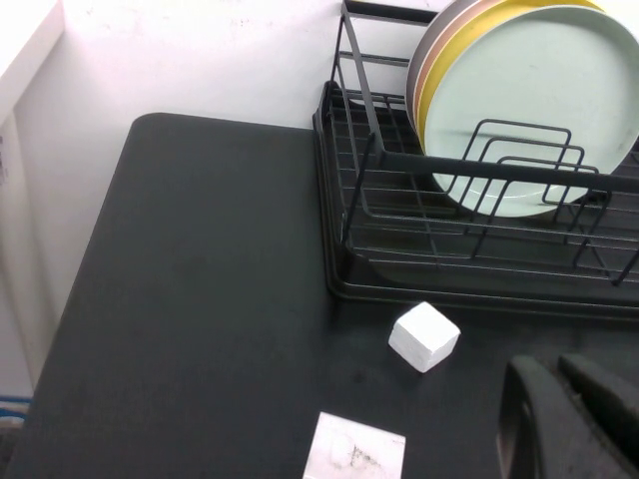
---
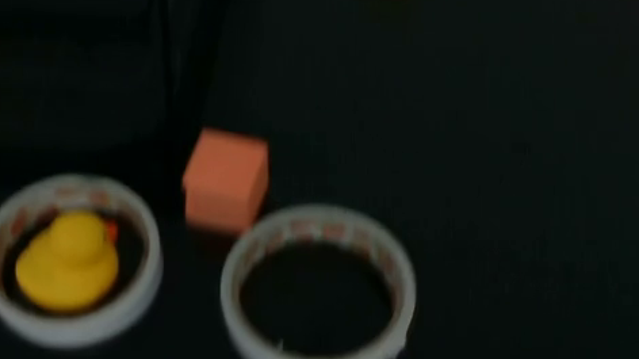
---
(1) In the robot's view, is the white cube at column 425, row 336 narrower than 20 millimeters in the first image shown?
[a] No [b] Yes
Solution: [a]
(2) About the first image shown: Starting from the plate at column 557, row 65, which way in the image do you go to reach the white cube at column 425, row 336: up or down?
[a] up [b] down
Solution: [b]
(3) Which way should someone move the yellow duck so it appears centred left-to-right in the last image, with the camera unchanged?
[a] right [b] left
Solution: [a]
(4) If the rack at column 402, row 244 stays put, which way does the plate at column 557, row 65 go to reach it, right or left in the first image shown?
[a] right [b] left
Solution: [b]
